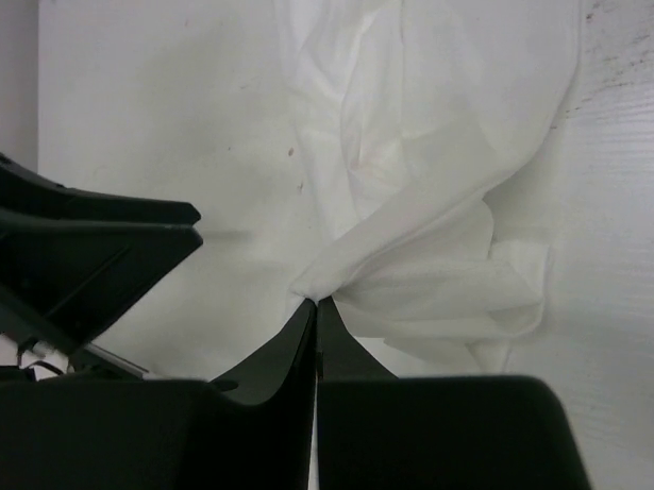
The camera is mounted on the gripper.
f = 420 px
Q1. how far apart pixel (457, 40) and the white garment at (437, 151)
A1. Approximately 5.9 centimeters

Q2. Estimate the distance from the camera to the white garment at (437, 151).
A2. Approximately 22.5 centimeters

Q3. Camera-to-pixel (630, 349) range?
A3. Approximately 17.5 centimeters

Q4. What's the depth to pixel (504, 309)?
A4. Approximately 20.3 centimeters

Q5. Tell me how far into the scene pixel (306, 183) sits, measured from the camera.
A5. Approximately 29.0 centimeters

Q6. I'd like the distance from the camera to pixel (380, 279).
A6. Approximately 17.6 centimeters

Q7. How much greater is the camera distance to pixel (1, 122) than to pixel (457, 40)?
A7. Approximately 41.1 centimeters

Q8. Compute the depth of pixel (626, 313) in camera coordinates.
A8. Approximately 17.6 centimeters

